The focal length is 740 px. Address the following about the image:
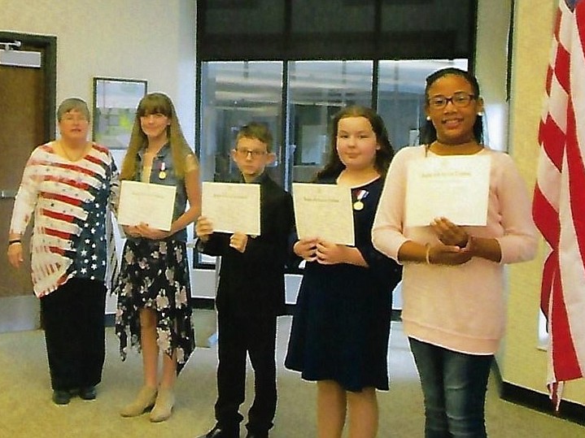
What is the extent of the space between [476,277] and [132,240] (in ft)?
5.91

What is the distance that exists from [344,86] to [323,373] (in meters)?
3.96

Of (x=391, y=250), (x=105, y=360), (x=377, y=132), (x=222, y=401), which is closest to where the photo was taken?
(x=391, y=250)

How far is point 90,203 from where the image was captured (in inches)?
140

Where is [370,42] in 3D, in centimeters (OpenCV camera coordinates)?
(61, -139, 580)

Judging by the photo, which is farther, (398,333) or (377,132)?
(398,333)

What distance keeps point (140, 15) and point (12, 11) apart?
34.7 inches

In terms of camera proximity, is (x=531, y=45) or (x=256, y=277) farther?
(x=531, y=45)

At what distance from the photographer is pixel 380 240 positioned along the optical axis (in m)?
2.04

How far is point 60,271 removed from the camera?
3.55 metres

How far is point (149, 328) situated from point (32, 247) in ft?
2.51

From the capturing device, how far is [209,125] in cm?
628

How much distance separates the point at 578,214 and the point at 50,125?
13.6 feet

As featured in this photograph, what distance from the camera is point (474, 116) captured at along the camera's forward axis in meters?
1.96

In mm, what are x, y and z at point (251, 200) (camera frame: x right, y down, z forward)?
(-150, -68, 2679)

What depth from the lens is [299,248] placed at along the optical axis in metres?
2.42

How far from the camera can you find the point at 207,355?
4.58m

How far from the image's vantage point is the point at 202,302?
613 centimetres

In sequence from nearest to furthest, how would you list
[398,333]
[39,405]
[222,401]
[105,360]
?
[222,401], [39,405], [105,360], [398,333]

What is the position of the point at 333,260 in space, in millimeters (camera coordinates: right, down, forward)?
(131, 131, 2335)

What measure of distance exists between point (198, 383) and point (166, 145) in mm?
1405

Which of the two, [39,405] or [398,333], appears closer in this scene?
[39,405]

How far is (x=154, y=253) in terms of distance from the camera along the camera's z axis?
326 cm
